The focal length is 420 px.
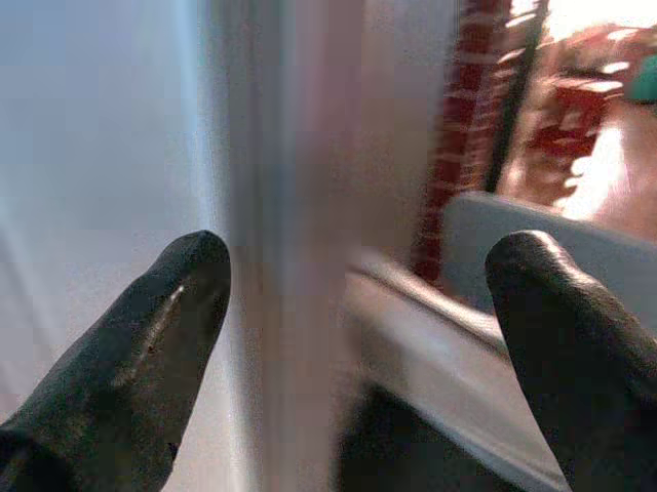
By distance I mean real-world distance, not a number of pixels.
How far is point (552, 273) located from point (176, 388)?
7.1 centimetres

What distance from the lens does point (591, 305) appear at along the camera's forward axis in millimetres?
69

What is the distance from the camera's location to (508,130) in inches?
38.35

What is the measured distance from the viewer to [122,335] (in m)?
0.062

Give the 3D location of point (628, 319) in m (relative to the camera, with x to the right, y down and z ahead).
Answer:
(0.047, 0.012, 0.066)

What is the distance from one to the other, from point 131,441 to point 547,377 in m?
0.072

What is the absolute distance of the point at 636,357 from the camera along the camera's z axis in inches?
2.34

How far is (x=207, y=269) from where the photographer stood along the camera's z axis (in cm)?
8.5

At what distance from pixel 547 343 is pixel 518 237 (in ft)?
0.086

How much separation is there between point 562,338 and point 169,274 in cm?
7.1

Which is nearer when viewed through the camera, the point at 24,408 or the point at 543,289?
the point at 24,408

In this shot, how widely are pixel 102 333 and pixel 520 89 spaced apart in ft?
3.491

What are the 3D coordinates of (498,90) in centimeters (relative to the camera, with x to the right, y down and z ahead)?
(35.0, -31.4, 86.0)

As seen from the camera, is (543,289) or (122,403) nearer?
(122,403)

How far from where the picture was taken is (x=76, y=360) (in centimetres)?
6.1

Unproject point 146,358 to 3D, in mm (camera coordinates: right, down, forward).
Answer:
(-26, 17, 61)

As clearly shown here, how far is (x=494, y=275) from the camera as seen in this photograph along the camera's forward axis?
0.099m

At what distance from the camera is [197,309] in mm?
78

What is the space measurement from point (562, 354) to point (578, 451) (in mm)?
16

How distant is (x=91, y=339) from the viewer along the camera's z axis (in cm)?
6.4
